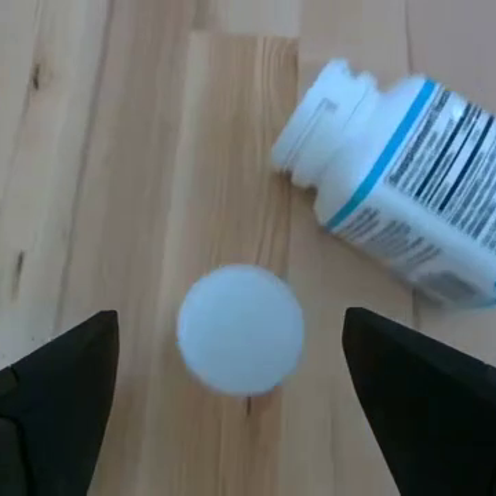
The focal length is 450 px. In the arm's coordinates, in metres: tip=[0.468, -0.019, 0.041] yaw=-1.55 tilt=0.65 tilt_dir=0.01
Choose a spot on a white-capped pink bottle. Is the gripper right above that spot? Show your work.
White-capped pink bottle: pixel (240, 328)
Where the gripper would land: (231, 330)
Gap right in the picture ≈ 0.000 m
Gap up in the picture ≈ -0.002 m
Picture right, in the arm's axes = (cos(yaw), sin(yaw)) = (cos(-1.55), sin(-1.55)) = (0.021, -1.000)
Picture up, in the arm's axes = (-sin(yaw), cos(yaw)) = (1.000, 0.021)
Move = gap right × picture right + gap up × picture up = 0.000 × (0.021, -1.000) + (-0.002) × (1.000, 0.021) = (-0.002, 0.000) m
Goal = tip + move = (0.468, -0.019) + (-0.002, 0.000) = (0.466, -0.019) m
Distance to move = √((-0.002)² + 0.000²) = 0.002 m
Lined up (within 0.02 m)? 0.002 < 0.02, so yes
